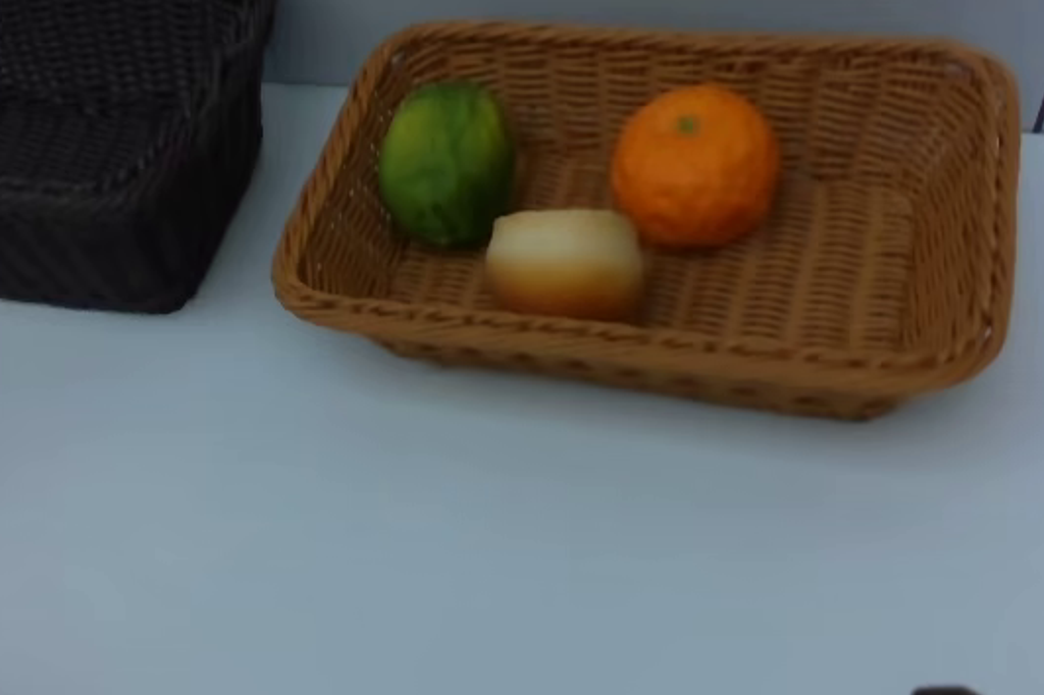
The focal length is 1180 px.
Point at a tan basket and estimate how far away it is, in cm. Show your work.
Location: (640, 360)
Edges: (295, 206), (1017, 233)
Span in pixels = √((1017 - 295)² + (233 - 206)²) = 723 px
True span ≈ 29.7 cm
Depth = focal length × true span / span in pixels = 1180 × 29.7 / 723 = 48.5 cm
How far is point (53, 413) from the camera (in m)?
0.570
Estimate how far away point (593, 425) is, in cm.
52.1
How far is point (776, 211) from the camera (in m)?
0.561
